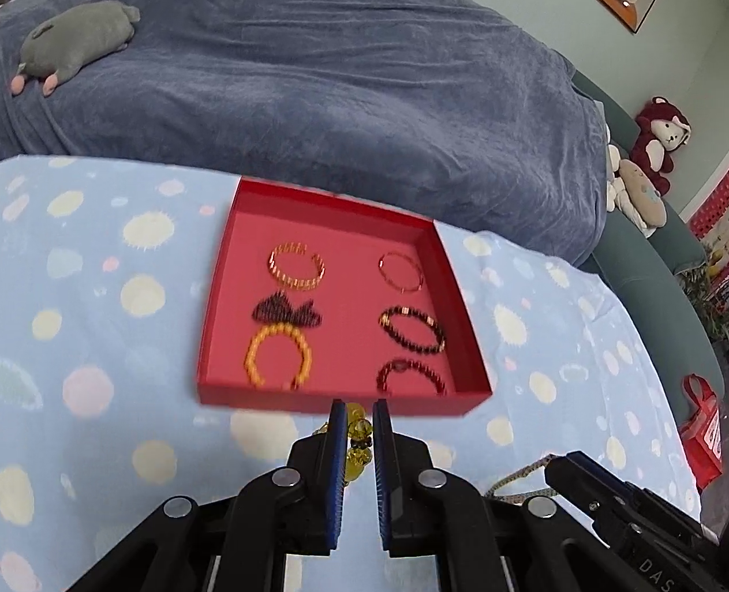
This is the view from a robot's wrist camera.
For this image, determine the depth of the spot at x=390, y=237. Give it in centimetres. Depth: 44.8cm.
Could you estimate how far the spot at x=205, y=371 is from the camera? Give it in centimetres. Depth: 24.8cm.
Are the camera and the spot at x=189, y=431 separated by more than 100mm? yes
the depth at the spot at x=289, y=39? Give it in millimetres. Maybe 905mm.
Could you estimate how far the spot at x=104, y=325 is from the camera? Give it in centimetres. 24.8cm, roughly.
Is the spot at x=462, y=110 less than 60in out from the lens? yes
